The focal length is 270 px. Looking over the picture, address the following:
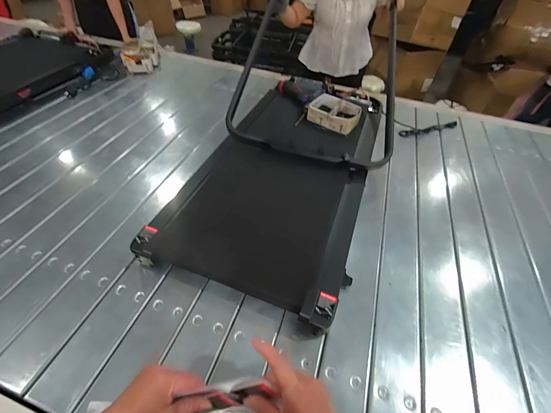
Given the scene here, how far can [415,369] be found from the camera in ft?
1.846

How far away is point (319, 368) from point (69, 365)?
1.640ft

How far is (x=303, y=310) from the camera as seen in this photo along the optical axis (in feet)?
1.810

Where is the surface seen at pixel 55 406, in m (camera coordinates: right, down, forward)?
(-0.400, 0.365, 0.492)

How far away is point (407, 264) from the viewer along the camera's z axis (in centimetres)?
74.5

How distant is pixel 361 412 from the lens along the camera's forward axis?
504mm

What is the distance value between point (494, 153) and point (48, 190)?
1728mm

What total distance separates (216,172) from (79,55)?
1283 mm

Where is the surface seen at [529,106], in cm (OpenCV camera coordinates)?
(177.3, -70.0, 188.6)

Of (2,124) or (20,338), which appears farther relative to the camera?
(2,124)

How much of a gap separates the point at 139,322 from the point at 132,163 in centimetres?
59.8

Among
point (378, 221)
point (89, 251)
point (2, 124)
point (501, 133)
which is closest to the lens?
point (89, 251)

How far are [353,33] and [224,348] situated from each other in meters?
1.545

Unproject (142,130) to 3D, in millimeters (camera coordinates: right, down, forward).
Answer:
(-561, -321, 1138)

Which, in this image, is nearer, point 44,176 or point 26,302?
point 26,302

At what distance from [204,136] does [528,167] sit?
135.2 cm

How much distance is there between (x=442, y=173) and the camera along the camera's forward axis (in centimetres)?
102.2

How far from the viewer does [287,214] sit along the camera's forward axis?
78.3cm

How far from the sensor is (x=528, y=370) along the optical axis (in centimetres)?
58.0

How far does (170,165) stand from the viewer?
3.171ft

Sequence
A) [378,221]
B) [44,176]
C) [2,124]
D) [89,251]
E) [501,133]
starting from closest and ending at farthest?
[89,251], [378,221], [44,176], [2,124], [501,133]

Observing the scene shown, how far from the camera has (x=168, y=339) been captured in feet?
1.866

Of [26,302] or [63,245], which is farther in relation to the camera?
[63,245]
